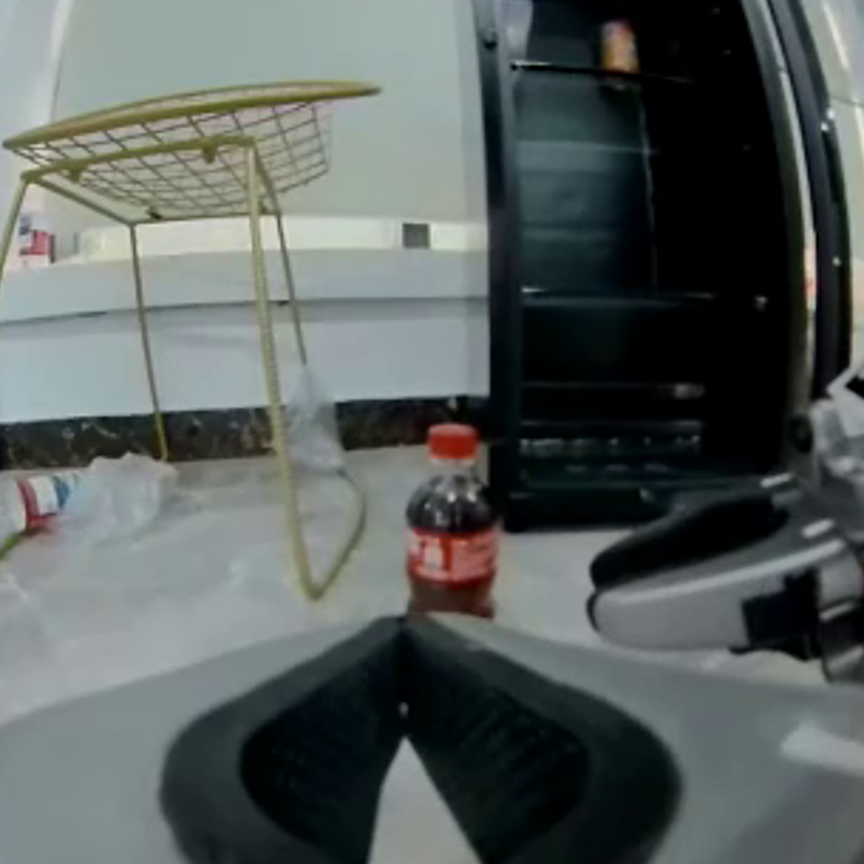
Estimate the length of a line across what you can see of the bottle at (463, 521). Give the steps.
Actual size ≈ 5.3 cm
Opposite edges: (409, 521), (497, 521)
Size in pixels = 497 − 409 = 88 px
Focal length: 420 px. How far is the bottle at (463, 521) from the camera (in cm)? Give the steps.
Distance = focal length × actual size / size in pixels = 420 × 5.3 / 88 = 25.3 cm
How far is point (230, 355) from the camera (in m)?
0.768
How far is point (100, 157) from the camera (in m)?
0.362
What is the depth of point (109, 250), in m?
0.901
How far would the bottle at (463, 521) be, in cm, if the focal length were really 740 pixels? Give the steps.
Distance = focal length × actual size / size in pixels = 740 × 5.3 / 88 = 44.6 cm
